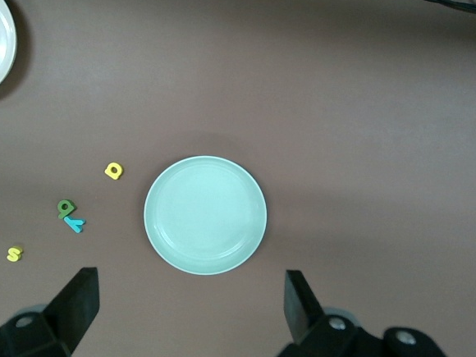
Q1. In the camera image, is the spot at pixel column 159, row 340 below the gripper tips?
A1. yes

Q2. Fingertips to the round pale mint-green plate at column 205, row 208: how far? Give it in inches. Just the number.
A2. 14.7

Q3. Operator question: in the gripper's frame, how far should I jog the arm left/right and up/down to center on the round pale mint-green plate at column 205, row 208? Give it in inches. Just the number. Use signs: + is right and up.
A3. [-0.1, -2.5]

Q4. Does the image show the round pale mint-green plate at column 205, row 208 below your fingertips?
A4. no

